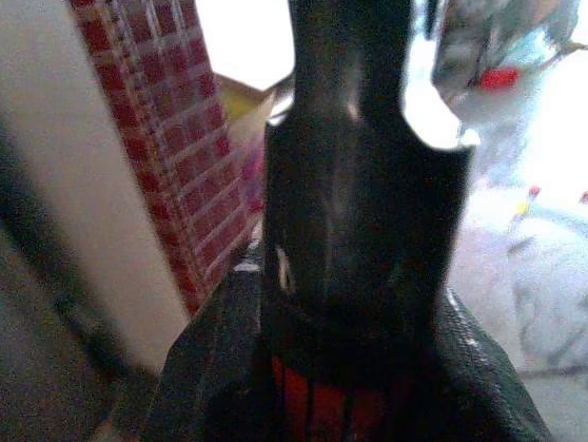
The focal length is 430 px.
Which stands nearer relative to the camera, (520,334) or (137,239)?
(137,239)

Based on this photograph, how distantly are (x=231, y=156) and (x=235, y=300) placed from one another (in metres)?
0.670

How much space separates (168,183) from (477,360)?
57.3 centimetres

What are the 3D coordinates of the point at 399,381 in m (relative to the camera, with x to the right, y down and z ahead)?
(0.015, 0.022, 0.060)

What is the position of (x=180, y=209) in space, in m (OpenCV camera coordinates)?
(-0.164, -0.016, 0.621)

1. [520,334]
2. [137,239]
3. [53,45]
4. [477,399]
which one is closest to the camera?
[477,399]

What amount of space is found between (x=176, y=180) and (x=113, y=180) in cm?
10.8

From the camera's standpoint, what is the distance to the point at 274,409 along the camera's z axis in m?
0.061

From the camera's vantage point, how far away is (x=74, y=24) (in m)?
0.498

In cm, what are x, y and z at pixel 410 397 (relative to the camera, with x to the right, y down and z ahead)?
(1.7, 2.5, 6.1)

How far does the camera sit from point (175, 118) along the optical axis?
1.942 feet

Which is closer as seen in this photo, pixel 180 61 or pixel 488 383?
pixel 488 383

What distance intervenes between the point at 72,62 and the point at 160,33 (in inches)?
4.55

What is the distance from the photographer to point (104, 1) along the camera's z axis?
0.476 m

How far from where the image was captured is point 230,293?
6.9 cm

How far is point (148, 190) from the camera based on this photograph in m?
0.597

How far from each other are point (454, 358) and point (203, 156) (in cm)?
62.6

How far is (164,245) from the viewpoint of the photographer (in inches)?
25.56

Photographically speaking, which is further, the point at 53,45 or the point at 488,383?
the point at 53,45

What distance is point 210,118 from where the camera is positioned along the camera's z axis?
0.658m

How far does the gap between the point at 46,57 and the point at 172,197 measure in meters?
0.238

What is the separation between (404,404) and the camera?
0.061 m

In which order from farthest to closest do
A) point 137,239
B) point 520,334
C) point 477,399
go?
1. point 520,334
2. point 137,239
3. point 477,399
